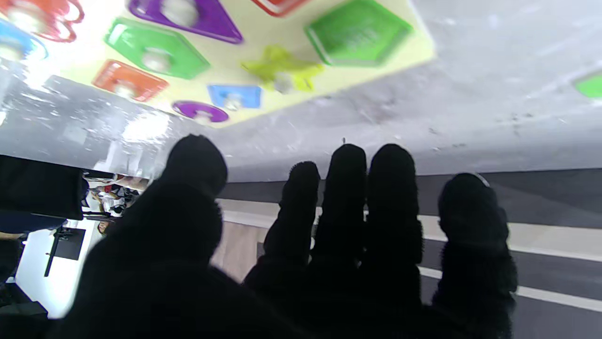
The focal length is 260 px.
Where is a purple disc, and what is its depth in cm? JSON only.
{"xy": [186, 107], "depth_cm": 22.3}
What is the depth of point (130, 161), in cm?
46.9
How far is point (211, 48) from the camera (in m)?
0.144
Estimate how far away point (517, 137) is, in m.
0.246
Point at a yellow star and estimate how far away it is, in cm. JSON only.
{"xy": [283, 72], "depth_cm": 16.1}
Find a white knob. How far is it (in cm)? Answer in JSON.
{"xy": [155, 58], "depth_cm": 15.5}
